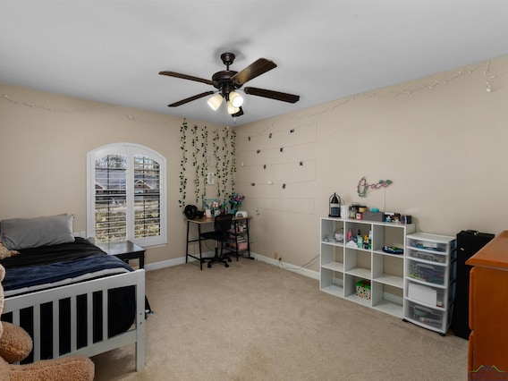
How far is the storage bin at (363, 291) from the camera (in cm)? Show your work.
Opposite edges: (365, 279), (365, 299)
Real span ≈ 24.2 cm
Span in pixels = 299 - 279 = 20 px
Focal length ≈ 260 px
Distance = focal length · real span / span in pixels = 260 · 24.2 / 20 = 314.6 cm
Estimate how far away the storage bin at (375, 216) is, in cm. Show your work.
Opposite edges: (362, 216), (384, 217)
Real span ≈ 24.8 cm
Span in pixels = √((384 - 362)² + (217 - 216)²) = 22 px
Distance = focal length · real span / span in pixels = 260 · 24.8 / 22 = 293.1 cm
